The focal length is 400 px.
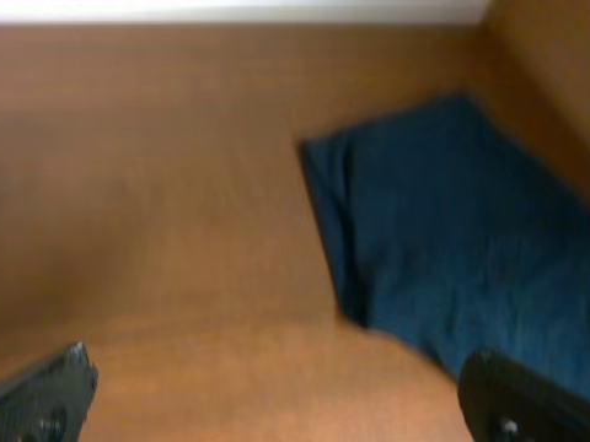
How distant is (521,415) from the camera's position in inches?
2.95

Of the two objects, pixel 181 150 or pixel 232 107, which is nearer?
pixel 181 150

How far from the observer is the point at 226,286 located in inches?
13.23

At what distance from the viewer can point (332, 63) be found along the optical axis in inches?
20.74

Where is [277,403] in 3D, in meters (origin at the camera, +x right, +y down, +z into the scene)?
(-0.014, 0.136, 0.296)

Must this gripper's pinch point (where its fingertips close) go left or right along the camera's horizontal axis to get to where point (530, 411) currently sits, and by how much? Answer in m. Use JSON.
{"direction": "right", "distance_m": 0.047}

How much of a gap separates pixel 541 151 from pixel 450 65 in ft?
0.564

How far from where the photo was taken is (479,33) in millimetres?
634

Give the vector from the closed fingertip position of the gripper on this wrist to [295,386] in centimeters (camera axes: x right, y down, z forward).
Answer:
(0.5, 9.2, 21.0)

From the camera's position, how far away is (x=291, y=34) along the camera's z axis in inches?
21.39

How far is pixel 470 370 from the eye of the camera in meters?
0.093

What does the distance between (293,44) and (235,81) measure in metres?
0.115

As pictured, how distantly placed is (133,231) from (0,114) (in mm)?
197

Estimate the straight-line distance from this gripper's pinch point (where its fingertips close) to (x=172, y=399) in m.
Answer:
0.227

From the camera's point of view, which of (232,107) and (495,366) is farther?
(232,107)

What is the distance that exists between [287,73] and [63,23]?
0.922 ft

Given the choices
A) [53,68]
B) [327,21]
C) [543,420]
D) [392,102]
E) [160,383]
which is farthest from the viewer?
[327,21]

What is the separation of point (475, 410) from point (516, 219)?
397 mm

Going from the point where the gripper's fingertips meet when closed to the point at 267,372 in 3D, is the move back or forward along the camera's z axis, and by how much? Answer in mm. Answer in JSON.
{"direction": "forward", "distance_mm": 211}

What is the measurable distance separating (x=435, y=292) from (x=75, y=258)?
315 mm

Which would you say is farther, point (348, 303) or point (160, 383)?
point (348, 303)

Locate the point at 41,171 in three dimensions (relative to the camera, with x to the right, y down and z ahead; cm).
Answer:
(-23.8, -4.7, 36.0)

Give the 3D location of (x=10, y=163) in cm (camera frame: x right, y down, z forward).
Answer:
(-26.7, -5.4, 35.8)

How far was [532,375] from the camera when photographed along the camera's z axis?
0.077 meters

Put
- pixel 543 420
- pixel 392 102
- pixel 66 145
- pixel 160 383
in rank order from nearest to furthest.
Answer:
1. pixel 543 420
2. pixel 160 383
3. pixel 66 145
4. pixel 392 102

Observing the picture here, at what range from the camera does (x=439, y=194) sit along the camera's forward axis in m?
0.431

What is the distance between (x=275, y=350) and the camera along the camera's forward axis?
12.45 inches
